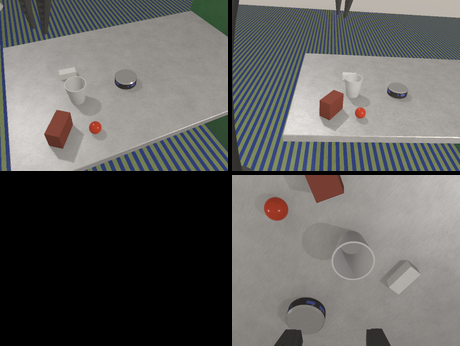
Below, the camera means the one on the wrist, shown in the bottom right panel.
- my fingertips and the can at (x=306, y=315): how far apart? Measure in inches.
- 16 in
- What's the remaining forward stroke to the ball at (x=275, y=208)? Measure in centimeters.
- 29 cm
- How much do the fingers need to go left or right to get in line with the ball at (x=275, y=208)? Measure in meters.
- left 0.12 m
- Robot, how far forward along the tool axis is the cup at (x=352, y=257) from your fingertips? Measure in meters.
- 0.31 m
